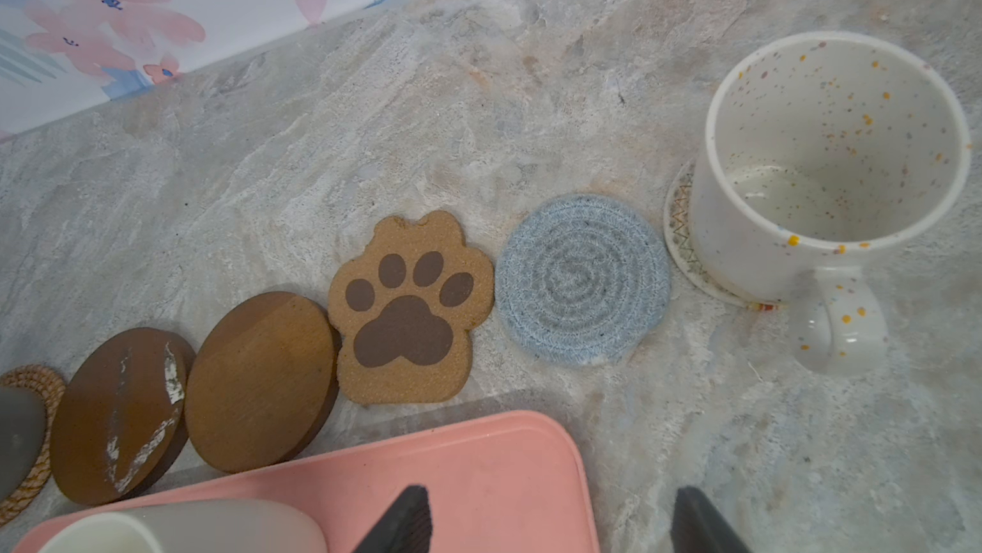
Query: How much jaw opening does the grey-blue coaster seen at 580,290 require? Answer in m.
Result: Just about 0.105 metres.
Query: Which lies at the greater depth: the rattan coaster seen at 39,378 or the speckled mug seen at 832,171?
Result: The more distant is the rattan coaster.
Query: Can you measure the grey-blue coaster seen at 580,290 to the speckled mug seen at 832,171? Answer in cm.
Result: ~15.0 centimetres
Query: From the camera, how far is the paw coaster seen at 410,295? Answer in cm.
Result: Around 28.4 centimetres.
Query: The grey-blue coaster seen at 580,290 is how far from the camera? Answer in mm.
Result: 262 millimetres.
